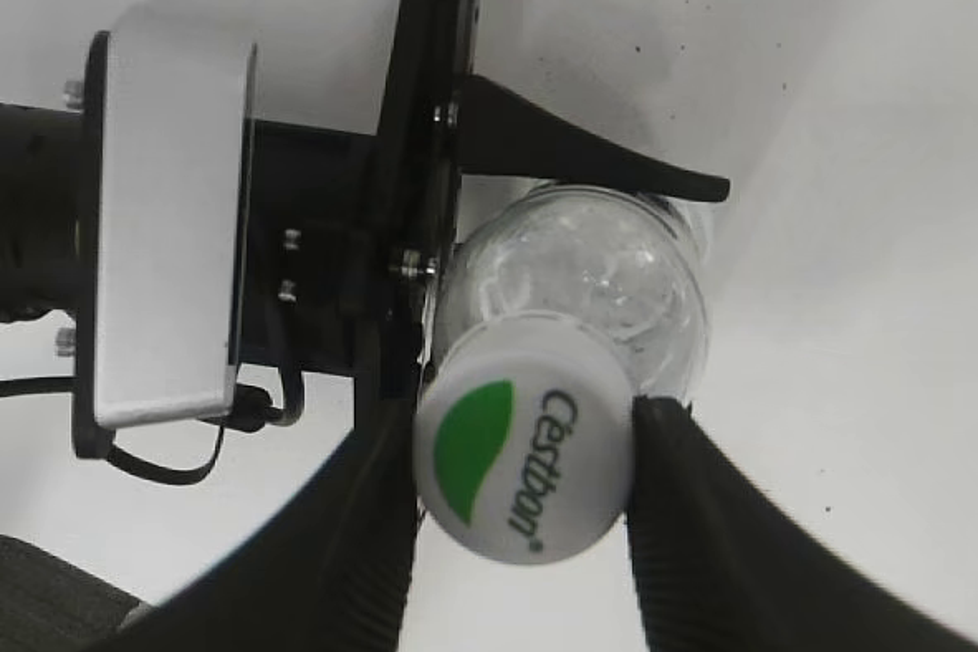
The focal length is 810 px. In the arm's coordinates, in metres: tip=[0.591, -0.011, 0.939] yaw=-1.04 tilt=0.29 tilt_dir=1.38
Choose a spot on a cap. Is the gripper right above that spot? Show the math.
Cap: at (525, 460)
Spot straight below the gripper: (525, 460)
Error right in the image ≈ 0.002 m
Error up in the image ≈ 0.005 m
Image right, in the arm's axes = (cos(yaw), sin(yaw)) = (cos(-1.04), sin(-1.04)) = (0.506, -0.862)
Image up, in the arm's axes = (-sin(yaw), cos(yaw)) = (0.862, 0.506)
Move = error right * image right + error up * image up = 0.002 * (0.506, -0.862) + 0.005 * (0.862, 0.506) = (0.005, 0.001) m
Goal = tip + move = (0.591, -0.011) + (0.005, 0.001) = (0.596, -0.010) m
Distance to move = sqrt(0.005^2 + 0.001^2) = 0.005 m
Lined up (within 0.02 m)? 0.005 < 0.02, so yes
